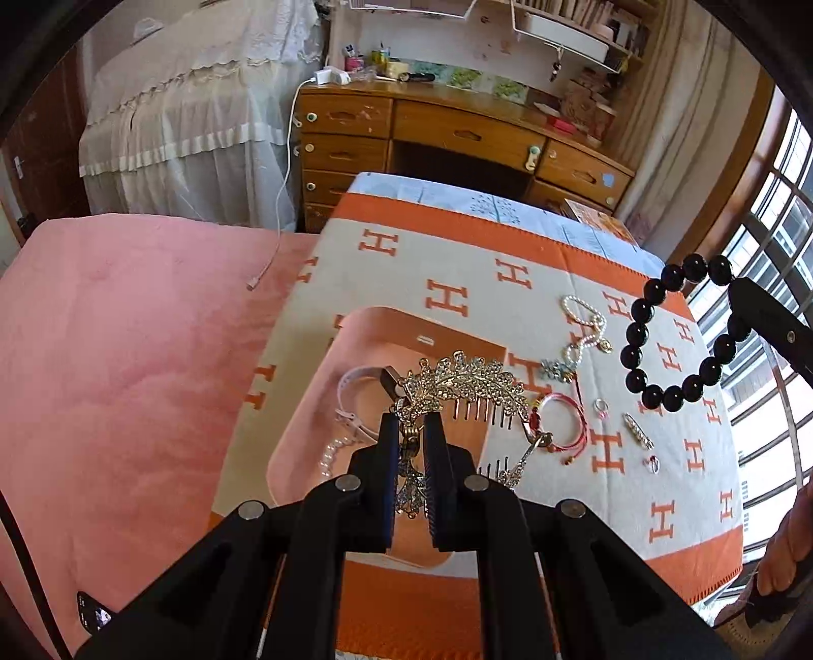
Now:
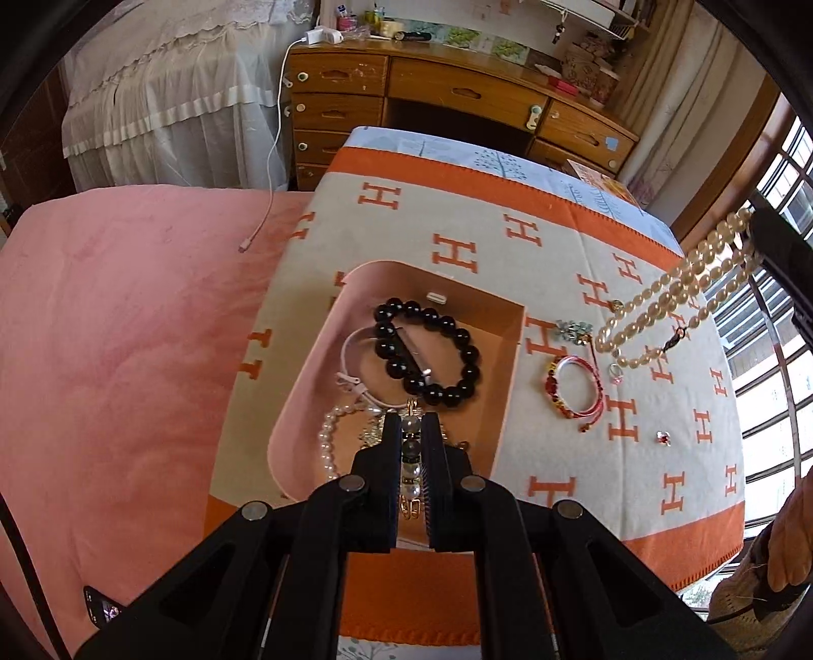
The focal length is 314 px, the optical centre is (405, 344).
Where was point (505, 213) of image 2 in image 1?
[497, 257]
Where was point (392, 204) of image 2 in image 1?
[390, 251]
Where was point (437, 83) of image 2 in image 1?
[440, 125]
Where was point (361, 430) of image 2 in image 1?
hidden
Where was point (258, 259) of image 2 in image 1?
[265, 297]
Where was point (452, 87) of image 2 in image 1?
[454, 130]
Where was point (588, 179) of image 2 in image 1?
[585, 218]
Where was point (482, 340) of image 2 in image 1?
hidden
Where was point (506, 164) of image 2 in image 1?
[501, 208]
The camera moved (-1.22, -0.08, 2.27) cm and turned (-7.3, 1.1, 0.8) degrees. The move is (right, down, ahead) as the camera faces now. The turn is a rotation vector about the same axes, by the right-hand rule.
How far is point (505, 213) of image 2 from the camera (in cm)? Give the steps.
Same point in image 1: (497, 257)
Lens distortion: too large to triangulate
Depth by eye ≈ 35.1 cm
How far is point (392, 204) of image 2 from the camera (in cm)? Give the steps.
Same point in image 1: (390, 251)
Lens distortion: too large to triangulate
Depth by eye ≈ 32.9 cm
